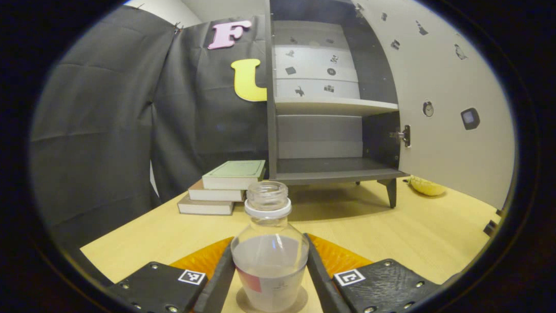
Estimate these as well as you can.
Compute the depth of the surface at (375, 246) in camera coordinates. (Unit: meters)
0.262 m
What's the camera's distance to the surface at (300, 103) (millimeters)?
375 mm
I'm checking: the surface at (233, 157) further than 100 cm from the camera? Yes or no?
no
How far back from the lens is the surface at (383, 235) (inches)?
11.4 in
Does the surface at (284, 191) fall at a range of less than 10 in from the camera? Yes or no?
yes
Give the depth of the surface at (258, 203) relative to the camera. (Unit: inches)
4.3 in
